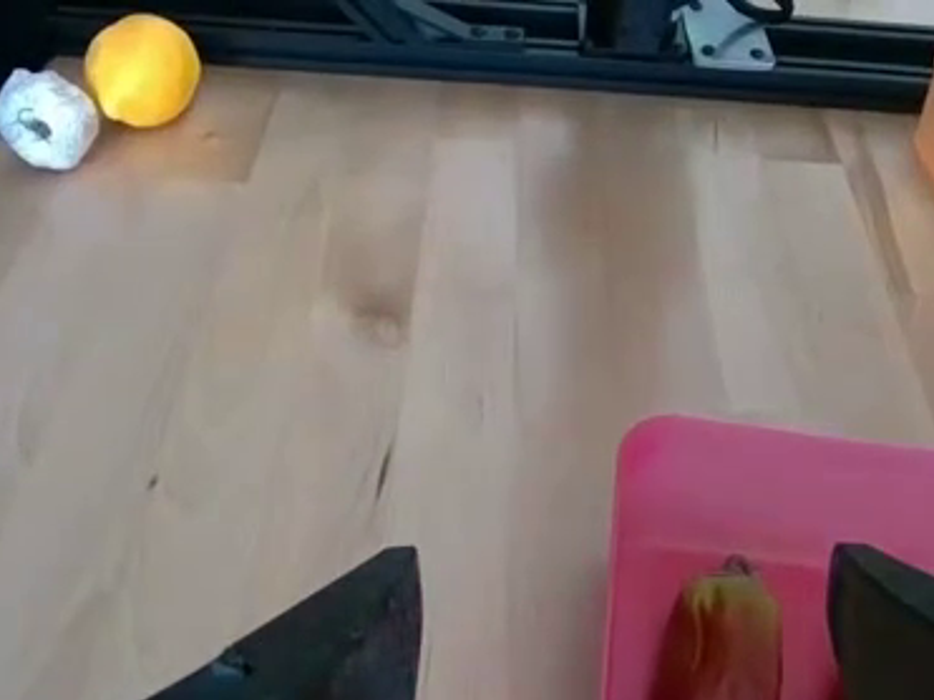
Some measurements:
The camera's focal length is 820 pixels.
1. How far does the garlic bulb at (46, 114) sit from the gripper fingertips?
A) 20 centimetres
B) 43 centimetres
B) 43 centimetres
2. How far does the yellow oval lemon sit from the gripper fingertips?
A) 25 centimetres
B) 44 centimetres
B) 44 centimetres
